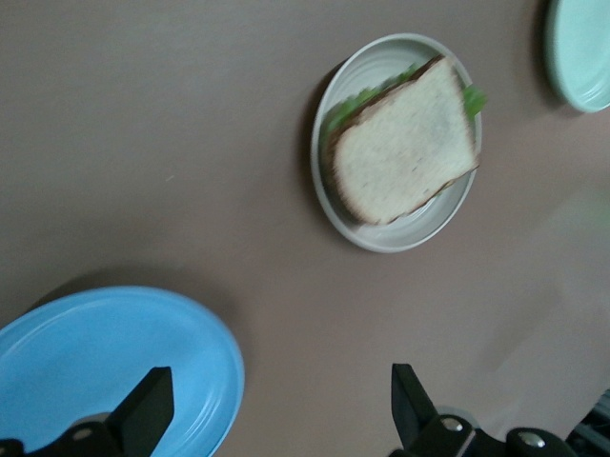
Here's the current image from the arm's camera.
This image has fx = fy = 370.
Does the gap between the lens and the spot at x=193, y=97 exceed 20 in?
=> no
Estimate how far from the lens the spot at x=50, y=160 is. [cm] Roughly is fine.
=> 25 cm
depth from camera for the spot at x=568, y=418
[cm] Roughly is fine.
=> 69 cm
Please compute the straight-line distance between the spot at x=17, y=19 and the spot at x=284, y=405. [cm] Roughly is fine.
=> 38 cm
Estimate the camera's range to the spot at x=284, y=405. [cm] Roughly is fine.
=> 38 cm
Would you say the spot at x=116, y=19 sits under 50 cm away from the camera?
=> yes
